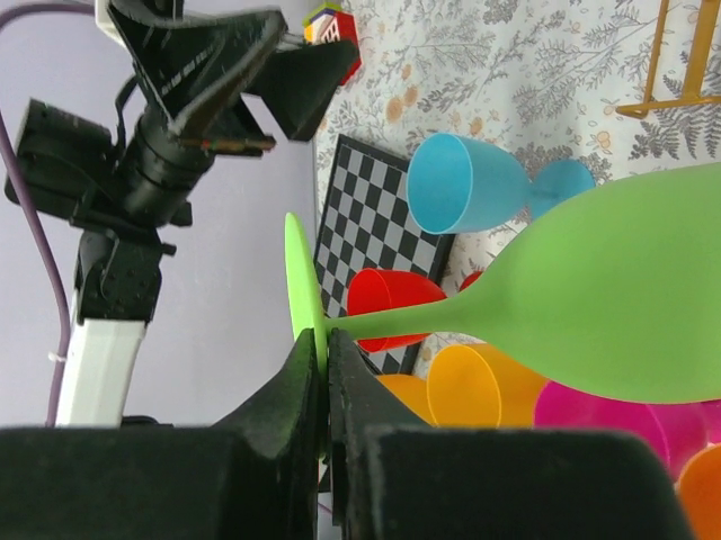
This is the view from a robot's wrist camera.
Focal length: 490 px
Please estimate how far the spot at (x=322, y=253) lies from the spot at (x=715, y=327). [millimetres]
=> 764 millimetres.
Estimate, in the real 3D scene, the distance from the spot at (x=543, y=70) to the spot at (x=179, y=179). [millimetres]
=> 398 millimetres.
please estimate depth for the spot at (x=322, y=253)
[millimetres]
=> 881 millimetres.
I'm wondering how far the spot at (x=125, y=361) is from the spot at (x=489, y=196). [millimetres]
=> 333 millimetres.
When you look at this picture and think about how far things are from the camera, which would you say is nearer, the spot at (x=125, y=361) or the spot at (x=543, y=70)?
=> The spot at (x=125, y=361).
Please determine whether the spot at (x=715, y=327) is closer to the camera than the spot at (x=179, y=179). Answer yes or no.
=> Yes.
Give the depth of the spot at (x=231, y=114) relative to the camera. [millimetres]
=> 307 millimetres.
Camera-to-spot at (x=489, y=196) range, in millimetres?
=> 399 millimetres.
